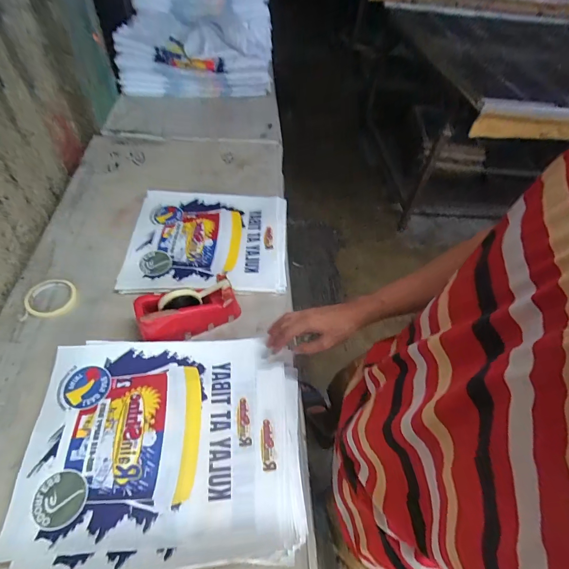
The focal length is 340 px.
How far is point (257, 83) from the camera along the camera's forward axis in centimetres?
139.5

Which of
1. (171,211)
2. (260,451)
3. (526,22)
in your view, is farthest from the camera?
(526,22)

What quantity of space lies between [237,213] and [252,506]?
681 mm

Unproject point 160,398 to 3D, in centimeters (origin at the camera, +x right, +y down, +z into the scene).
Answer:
(-22.1, 20.2, 59.7)

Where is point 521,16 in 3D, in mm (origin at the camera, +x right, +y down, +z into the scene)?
(1403, -1585, 1986)

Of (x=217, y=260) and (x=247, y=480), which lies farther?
(x=217, y=260)

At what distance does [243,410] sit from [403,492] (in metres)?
0.291

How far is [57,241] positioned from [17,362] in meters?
0.340

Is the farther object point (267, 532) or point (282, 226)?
point (282, 226)

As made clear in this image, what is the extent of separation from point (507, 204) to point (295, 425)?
2.264 m

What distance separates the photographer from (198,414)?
58.3 cm

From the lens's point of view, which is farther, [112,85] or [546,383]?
[112,85]

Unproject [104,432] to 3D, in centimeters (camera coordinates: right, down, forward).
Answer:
(-29.8, 24.5, 55.4)

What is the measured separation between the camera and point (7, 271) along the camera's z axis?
80.1cm

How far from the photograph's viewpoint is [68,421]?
0.563 meters

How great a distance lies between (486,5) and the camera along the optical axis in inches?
80.64

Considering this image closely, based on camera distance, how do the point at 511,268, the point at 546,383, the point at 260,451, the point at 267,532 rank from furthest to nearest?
the point at 260,451, the point at 267,532, the point at 511,268, the point at 546,383

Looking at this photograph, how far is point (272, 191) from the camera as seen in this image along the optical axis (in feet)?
3.754

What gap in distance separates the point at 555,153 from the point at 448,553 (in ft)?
8.622

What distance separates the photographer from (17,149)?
884 millimetres

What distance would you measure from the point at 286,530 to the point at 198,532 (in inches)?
4.99

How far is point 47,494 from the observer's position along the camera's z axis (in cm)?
50.0

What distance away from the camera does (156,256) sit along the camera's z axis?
2.738 feet
